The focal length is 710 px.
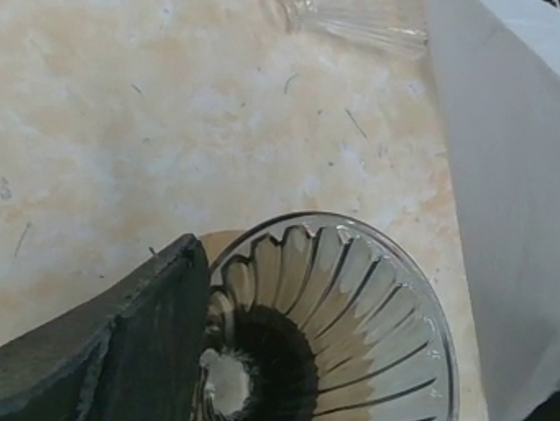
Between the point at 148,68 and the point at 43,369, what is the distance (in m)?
0.344

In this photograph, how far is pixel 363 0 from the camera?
51.0 centimetres

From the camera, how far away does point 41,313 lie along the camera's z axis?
35.2 centimetres

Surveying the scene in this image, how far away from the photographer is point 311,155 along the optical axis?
455 millimetres

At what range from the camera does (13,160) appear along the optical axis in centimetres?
36.1

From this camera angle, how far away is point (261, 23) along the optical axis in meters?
0.458

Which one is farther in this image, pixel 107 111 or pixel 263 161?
pixel 263 161

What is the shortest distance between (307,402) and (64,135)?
190mm

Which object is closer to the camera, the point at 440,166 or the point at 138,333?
the point at 138,333

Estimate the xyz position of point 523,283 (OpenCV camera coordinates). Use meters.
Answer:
(0.040, 0.012, 0.114)

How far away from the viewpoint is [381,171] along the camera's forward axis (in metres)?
0.481

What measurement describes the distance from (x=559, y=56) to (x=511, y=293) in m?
0.042

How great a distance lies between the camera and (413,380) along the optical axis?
26.1cm

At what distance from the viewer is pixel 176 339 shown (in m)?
0.124

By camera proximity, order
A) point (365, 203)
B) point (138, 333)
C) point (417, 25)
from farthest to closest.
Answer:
1. point (417, 25)
2. point (365, 203)
3. point (138, 333)

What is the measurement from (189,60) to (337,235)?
0.209 meters

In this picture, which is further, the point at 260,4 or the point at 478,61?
the point at 260,4

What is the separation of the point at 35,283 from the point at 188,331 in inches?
9.54

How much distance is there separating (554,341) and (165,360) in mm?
60

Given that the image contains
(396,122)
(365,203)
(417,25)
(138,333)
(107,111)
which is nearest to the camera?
(138,333)

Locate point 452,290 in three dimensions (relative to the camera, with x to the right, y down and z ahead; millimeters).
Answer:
(121, 55, 490)

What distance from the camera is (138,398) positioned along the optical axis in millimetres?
104

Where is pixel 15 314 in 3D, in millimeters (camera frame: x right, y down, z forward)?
(-122, 48, 346)
